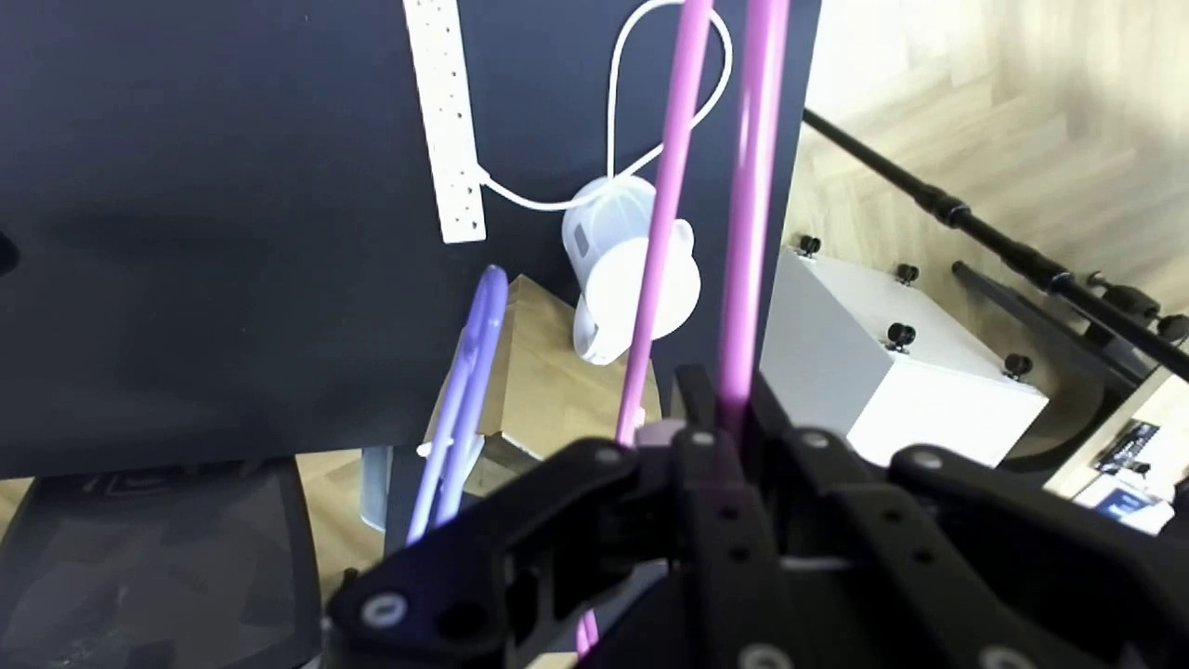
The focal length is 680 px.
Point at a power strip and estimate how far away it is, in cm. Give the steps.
Position in the image: (460, 215)
Edges: (423, 122), (471, 116)
Size in the image = √((471 - 423)² + (122 - 116)²) = 48 px
Actual size ≈ 5.3 cm
Distance from the camera = focal length × actual size / size in the image = 680 × 5.3 / 48 = 75.1 cm
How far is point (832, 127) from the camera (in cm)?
118.7
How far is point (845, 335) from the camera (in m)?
1.449
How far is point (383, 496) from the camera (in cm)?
100.6
